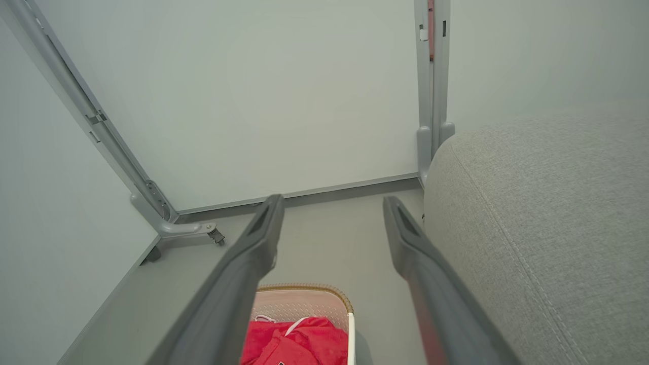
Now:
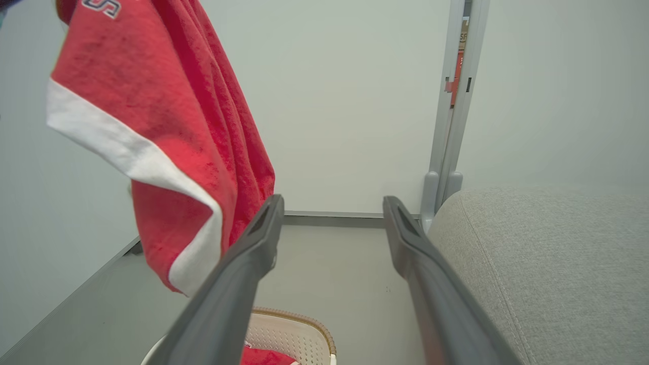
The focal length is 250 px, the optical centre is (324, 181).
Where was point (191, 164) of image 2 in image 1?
moved
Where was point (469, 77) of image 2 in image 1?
[443, 20]
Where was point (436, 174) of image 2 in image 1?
[427, 128]
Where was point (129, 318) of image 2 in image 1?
[157, 319]
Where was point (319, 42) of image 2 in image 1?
[284, 14]
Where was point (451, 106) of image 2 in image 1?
[430, 58]
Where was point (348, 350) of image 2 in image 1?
[365, 308]
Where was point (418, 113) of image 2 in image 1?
[398, 69]
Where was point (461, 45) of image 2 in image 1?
out of view
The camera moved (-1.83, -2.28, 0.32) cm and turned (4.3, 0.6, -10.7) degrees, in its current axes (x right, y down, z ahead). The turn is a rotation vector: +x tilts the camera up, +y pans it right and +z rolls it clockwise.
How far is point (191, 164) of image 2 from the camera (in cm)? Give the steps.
Match in image 1: it moved, so can't triangulate
Depth ≈ 12.8 cm
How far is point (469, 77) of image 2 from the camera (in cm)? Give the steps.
Match in image 1: (443, 20)
Lens distortion: small
With the camera's turn undone = (443, 20) rotated by (-4.3, -0.6, 10.7) degrees = (460, 69)
Disparity in x = 460 - 469 = -9 px, too small to triangulate
Depth ≈ 61.6 cm
